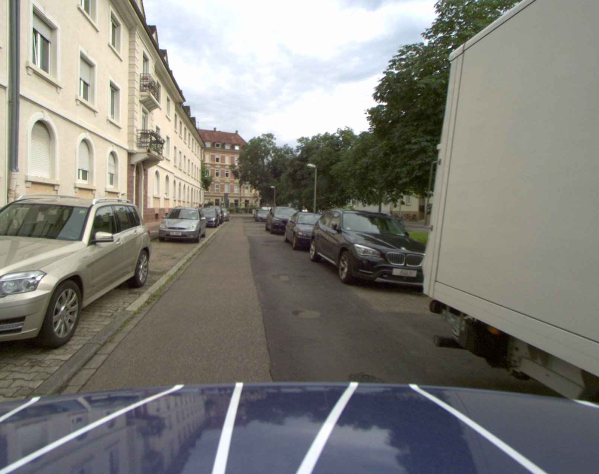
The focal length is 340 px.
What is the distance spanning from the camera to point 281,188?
4706cm

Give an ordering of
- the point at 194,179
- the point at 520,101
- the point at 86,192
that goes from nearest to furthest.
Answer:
the point at 520,101
the point at 86,192
the point at 194,179

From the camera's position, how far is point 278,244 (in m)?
14.1

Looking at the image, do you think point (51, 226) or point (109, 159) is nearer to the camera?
point (51, 226)

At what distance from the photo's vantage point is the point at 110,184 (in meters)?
13.8

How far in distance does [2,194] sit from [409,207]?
46591mm

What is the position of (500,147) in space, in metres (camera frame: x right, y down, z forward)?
(1.35, -0.63, 2.60)

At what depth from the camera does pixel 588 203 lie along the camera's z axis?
6.52 ft

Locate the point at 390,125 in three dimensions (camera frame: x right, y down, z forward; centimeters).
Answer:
(315, -407, 1288)

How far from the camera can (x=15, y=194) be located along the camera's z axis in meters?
7.21

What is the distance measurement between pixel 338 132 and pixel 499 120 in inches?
1105

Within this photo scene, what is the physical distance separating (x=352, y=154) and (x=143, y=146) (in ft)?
38.3

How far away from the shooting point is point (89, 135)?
11091mm

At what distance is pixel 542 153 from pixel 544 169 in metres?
0.10

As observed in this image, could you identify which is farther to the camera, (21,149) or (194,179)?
(194,179)

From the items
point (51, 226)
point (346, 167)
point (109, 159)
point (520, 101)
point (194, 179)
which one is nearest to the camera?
point (520, 101)

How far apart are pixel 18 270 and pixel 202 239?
528 inches

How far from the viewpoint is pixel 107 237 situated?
478 centimetres

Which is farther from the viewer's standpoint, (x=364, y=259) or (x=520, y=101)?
(x=364, y=259)

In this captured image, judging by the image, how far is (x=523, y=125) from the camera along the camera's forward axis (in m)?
2.41

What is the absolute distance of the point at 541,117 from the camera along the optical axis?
2276 millimetres

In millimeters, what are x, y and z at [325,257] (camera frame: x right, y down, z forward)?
(535, 494, 8478)

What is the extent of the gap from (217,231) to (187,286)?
14996mm
